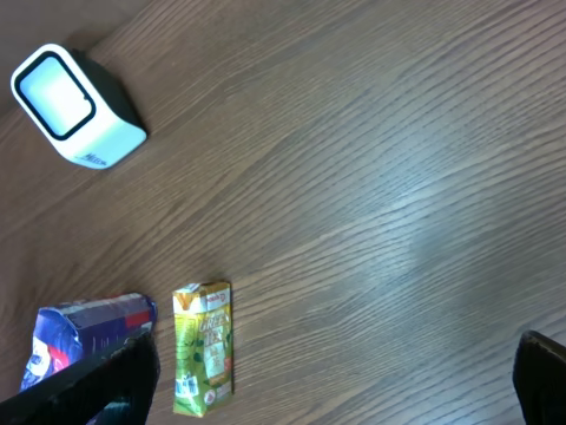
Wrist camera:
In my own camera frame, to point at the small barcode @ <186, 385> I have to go down.
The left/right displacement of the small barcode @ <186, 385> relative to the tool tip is 6 in to the left.
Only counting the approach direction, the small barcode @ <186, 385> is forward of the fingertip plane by 8 in.
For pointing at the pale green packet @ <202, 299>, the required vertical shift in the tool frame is down.
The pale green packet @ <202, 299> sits 13 in from the gripper's fingertips.
